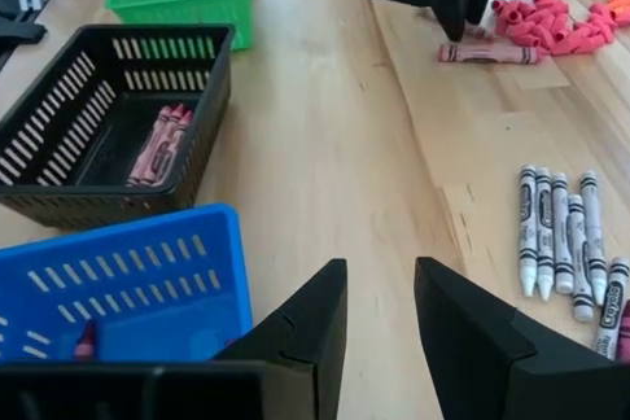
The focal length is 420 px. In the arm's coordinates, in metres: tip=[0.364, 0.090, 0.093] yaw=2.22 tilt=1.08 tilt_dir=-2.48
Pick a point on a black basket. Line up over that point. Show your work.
Black basket: at (12, 147)
Spot straight below the gripper: (375, 396)
Error right in the image ≈ -0.197 m
Error up in the image ≈ 0.117 m
Image right, in the arm's axes = (cos(yaw), sin(yaw)) = (cos(2.22), sin(2.22)) = (-0.605, 0.797)
Image up, in the arm's axes = (-sin(yaw), cos(yaw)) = (-0.797, -0.605)
Move = error right × image right + error up × image up = -0.197 × (-0.605, 0.797) + 0.117 × (-0.797, -0.605) = (0.026, -0.228) m
New position = tip + move = (0.364, 0.090) + (0.026, -0.228) = (0.390, -0.138) m
Length of the move = √(0.026² + (-0.228)²) = 0.229 m
Lined up already (within 0.02 m)? 0.229 ≥ 0.02, so no
